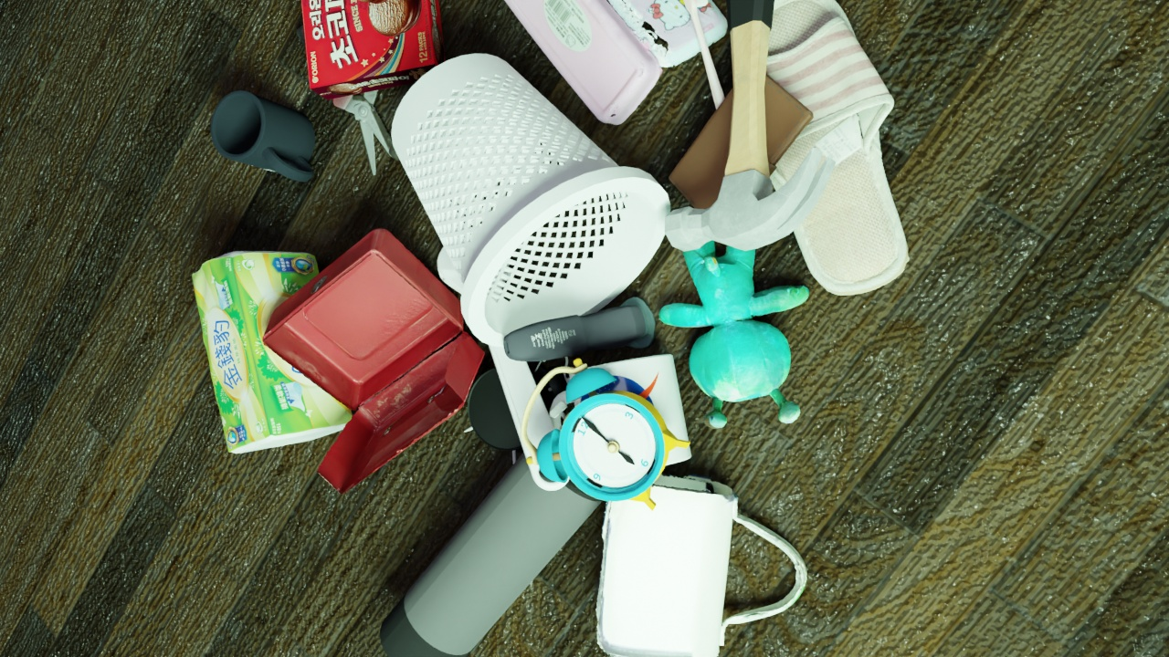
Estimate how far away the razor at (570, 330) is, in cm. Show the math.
Edges: (507, 356), (653, 318)
Real size across the view ~ 13.2 cm
Apparent size = sqrt((653 - 507)**2 + (356 - 318)**2) = 151 px
Focal length ~ 840 px
Depth = focal length * real size / apparent size = 840 * 13.2 / 151 = 73.4 cm
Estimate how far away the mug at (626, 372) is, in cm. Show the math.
Edges: (548, 411), (684, 411)
Real size across the view ~ 11.8 cm
Apparent size = 684 - 548 = 136 px
Depth = focal length * real size / apparent size = 840 * 11.8 / 136 = 72.9 cm
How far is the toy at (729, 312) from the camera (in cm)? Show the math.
Edges: (714, 242), (714, 428)
Real size across the view ~ 15.8 cm
Apparent size = 428 - 242 = 186 px
Depth = focal length * real size / apparent size = 840 * 15.8 / 186 = 71.4 cm
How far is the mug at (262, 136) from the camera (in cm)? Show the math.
Edges: (211, 118), (313, 151)
Real size across the view ~ 11.3 cm
Apparent size = sqrt((313 - 211)**2 + (151 - 118)**2) = 107 px
Depth = focal length * real size / apparent size = 840 * 11.3 / 107 = 88.7 cm
